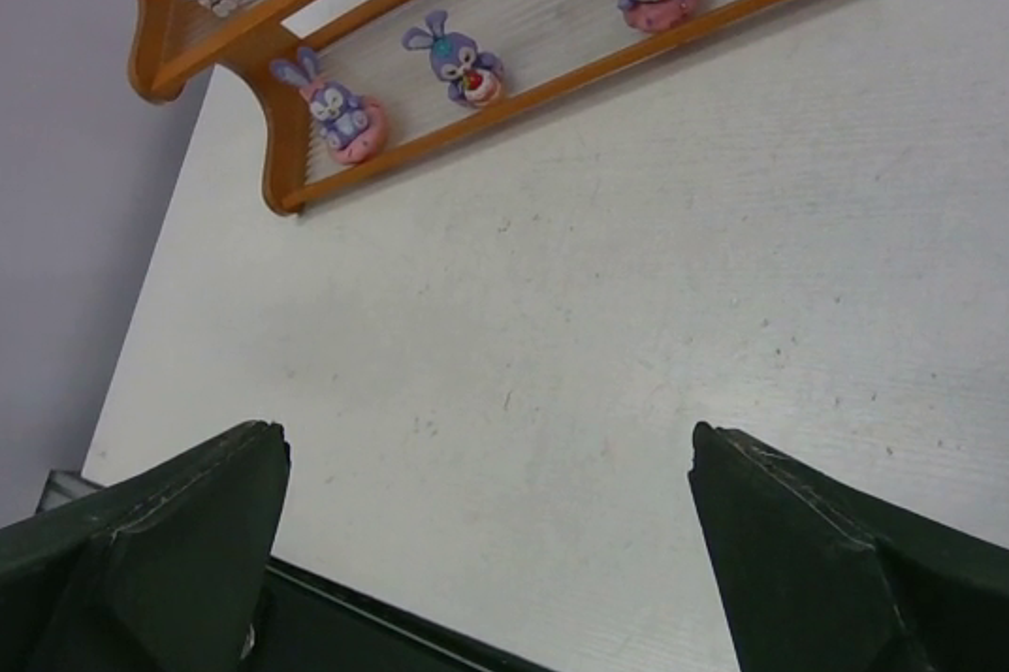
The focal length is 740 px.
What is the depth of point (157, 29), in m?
0.57
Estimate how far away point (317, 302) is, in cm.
61.0
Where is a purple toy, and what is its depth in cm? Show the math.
Position in the image: (475, 76)
Edges: (426, 24), (494, 100)
Apparent size = sqrt((494 - 426)^2 + (100 - 24)^2) = 102 px
Physical size: about 7.2 cm
Distance from the camera = focal length * physical size / apparent size = 740 * 7.2 / 102 = 52.2 cm
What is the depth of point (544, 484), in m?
0.44
